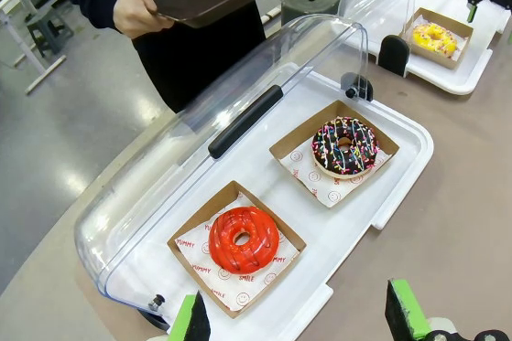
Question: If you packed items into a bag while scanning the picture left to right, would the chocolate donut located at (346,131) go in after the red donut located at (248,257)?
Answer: Yes

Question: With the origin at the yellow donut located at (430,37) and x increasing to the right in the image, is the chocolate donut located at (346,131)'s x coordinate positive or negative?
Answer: Negative

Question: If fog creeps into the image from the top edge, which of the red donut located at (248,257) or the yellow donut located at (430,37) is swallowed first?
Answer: The yellow donut

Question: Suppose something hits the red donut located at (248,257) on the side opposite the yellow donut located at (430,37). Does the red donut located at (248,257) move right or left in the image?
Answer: Right

